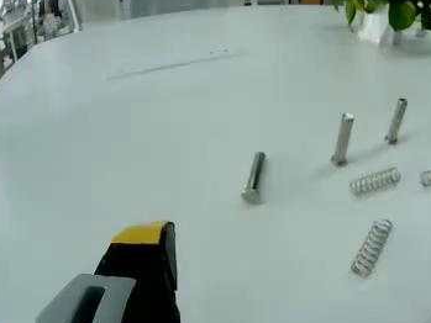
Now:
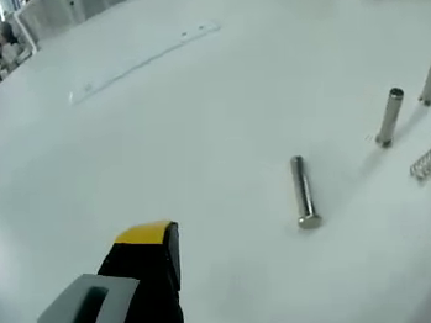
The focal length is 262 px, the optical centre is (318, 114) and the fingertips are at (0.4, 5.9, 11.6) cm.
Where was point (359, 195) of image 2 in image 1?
[300, 193]
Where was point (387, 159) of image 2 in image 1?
[336, 174]
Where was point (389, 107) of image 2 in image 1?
[341, 130]
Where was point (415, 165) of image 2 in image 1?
[355, 182]
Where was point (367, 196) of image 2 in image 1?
[306, 195]
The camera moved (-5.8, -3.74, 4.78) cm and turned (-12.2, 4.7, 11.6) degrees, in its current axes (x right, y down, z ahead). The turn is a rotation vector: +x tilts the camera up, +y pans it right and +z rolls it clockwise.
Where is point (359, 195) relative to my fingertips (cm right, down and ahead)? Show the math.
Match in image 1: (300, 193)
Lens distortion: small
With the camera's turn undone = (300, 193) rotated by (12.2, -4.7, -11.6) degrees = (290, 140)
Parallax in x = 290 - 359 = -69 px
Pixels from centre = 290 - 318 = -28 px
Depth = (focal length * move right - pixels from centre * move ahead) / parallax = (262 * (-5.8) - (-28) * 4.78) / (-69) = (-1519.6 - (-133.84)) / (-69) = -1385.76 / (-69) = 20.1 cm
Right of the camera: about 3.3 cm
Down from the camera: about 6.5 cm
From the fingertips = (right, down, depth) - fingertips = (3.3, 6.5, 20.1) - (0.4, 5.9, 11.6) = (2.9, 0.6, 8.5) cm
Between the fingers? no
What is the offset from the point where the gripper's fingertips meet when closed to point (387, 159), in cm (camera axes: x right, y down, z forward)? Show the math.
Match in image 1: (336, 174)
Lens distortion: small
With the camera's turn undone = (336, 174) rotated by (12.2, -4.7, -11.6) degrees = (320, 115)
Parallax in x = 320 - 387 = -67 px
Pixels from centre = 320 - 318 = 2 px
Depth = (focal length * move right - pixels from centre * move ahead) / parallax = (262 * (-5.8) - 2 * 4.78) / (-67) = (-1519.6 - 9.56) / (-67) = -1529.16 / (-67) = 22.8 cm
Right of the camera: about 6.2 cm
Down from the camera: about 4.1 cm
From the fingertips = (right, down, depth) - fingertips = (6.2, 4.1, 22.8) - (0.4, 5.9, 11.6) = (5.8, -1.8, 11.2) cm
Between the fingers? no
